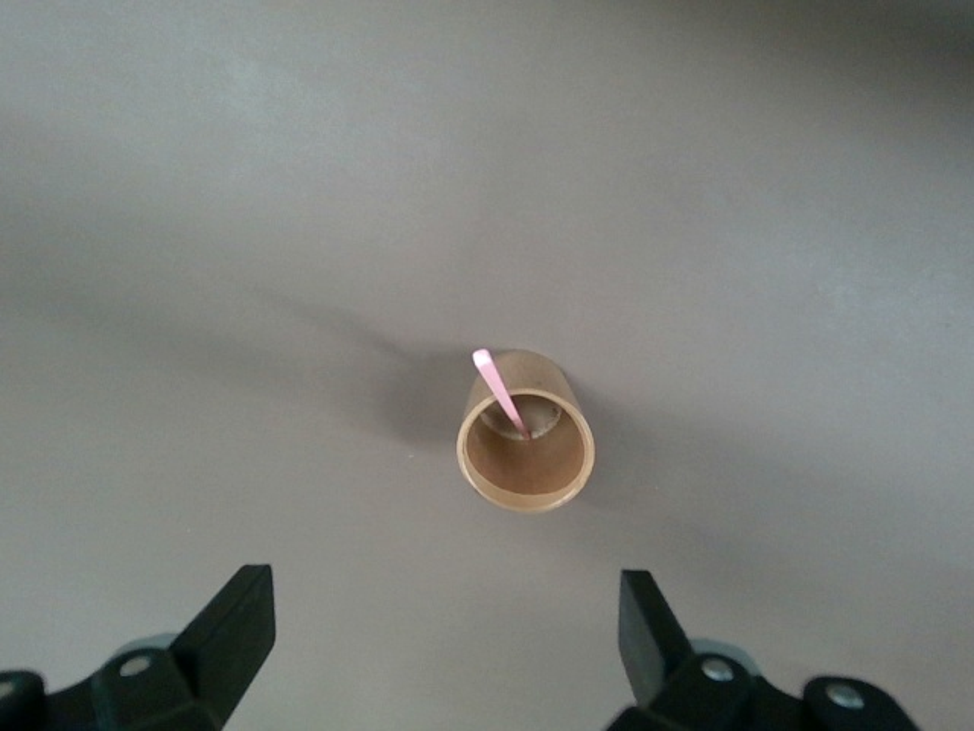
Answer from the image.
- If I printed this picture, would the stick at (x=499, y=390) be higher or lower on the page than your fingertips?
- higher
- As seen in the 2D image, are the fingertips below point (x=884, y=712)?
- no
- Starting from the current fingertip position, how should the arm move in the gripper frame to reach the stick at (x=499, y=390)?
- right: 0.02 m / up: 0.03 m / forward: 0.16 m
